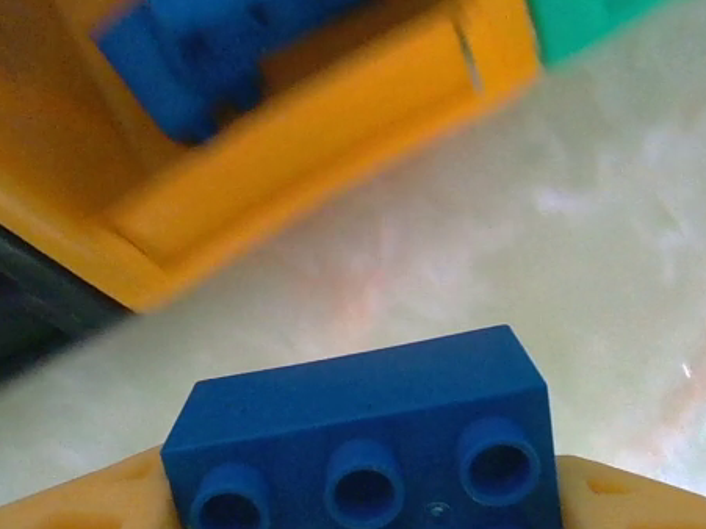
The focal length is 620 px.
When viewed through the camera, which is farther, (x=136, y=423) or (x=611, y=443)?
(x=136, y=423)

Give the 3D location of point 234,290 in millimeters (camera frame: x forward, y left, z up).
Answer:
(191, 37, -8)

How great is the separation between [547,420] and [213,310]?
136mm

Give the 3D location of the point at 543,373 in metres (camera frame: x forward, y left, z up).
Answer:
(0.179, -0.056, -0.032)

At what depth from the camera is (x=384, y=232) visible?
0.603ft

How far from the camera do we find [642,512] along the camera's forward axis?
7.0cm

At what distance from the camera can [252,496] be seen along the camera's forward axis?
0.074 m

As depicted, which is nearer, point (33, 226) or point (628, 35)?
point (33, 226)

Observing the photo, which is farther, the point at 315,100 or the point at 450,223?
the point at 450,223

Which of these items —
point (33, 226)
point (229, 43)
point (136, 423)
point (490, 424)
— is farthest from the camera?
point (136, 423)

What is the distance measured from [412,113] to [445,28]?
0.069 feet

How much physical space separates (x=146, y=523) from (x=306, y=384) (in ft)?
0.087

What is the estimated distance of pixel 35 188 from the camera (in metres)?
0.132

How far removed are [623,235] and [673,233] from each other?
0.55 inches

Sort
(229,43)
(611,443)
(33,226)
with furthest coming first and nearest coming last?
(611,443), (229,43), (33,226)

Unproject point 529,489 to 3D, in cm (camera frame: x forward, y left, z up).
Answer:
(7.3, -2.1, -2.7)

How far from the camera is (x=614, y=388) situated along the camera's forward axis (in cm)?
17.6

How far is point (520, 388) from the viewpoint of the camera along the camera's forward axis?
7.4cm

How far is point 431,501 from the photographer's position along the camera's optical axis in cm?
7.8

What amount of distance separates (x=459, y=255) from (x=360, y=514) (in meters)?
0.115

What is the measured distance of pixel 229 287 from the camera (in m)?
0.192

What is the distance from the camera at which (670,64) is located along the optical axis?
6.68 inches

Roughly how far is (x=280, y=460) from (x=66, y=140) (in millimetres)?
113
